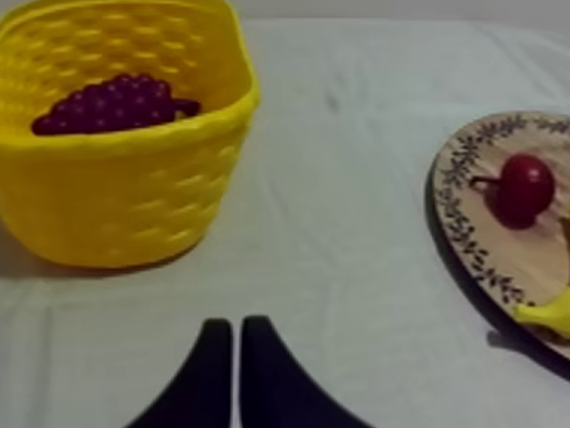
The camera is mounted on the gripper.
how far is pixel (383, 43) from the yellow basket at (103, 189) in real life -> 0.459 m.
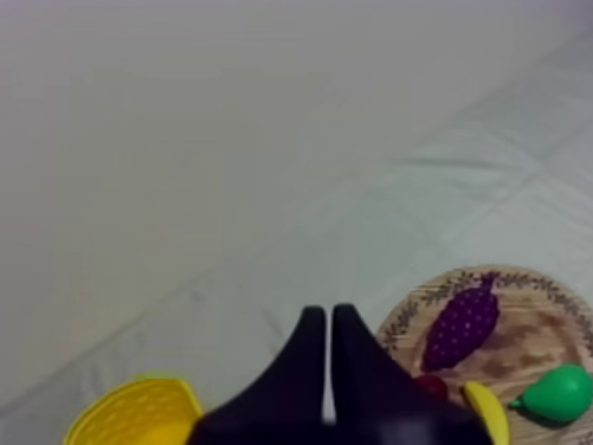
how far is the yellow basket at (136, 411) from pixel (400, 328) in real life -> 0.360 m.
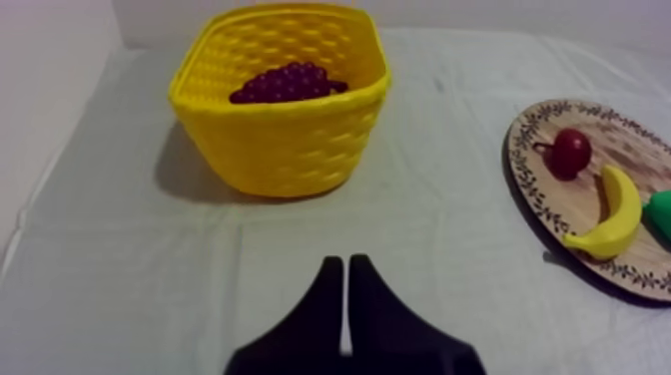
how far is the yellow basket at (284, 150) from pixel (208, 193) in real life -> 0.115 m.
